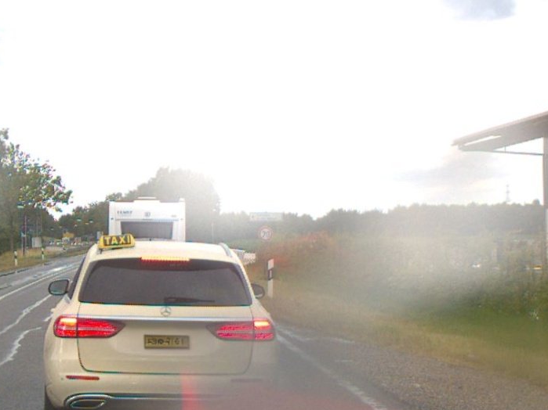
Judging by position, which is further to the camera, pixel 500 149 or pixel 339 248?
pixel 500 149

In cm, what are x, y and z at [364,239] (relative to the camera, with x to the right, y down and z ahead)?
(319, 118, 4533)

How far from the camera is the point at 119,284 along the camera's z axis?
9.06 m

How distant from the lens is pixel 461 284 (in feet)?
106

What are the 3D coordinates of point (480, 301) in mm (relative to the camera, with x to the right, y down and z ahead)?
(4819, 2162, 30215)

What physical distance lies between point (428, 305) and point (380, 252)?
10216 mm

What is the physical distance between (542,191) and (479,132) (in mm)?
7198

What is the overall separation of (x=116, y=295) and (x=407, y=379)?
6.56 meters

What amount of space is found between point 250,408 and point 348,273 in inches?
1539

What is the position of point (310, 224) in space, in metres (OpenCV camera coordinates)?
(1.47, 0.76, 53.20)

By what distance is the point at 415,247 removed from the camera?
123ft

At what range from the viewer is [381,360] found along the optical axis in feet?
55.2

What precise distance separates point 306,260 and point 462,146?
21438 mm

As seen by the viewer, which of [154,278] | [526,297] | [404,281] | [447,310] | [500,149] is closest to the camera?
[154,278]

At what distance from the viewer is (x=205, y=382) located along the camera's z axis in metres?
8.92

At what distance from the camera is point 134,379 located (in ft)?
29.1

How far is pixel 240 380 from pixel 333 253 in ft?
140

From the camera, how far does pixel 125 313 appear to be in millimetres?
8941

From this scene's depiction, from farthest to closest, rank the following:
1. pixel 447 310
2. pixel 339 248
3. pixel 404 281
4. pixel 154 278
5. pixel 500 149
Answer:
pixel 500 149 → pixel 339 248 → pixel 404 281 → pixel 447 310 → pixel 154 278

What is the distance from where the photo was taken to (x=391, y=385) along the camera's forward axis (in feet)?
47.2

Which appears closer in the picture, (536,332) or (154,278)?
(154,278)

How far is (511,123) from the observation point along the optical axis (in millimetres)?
65927
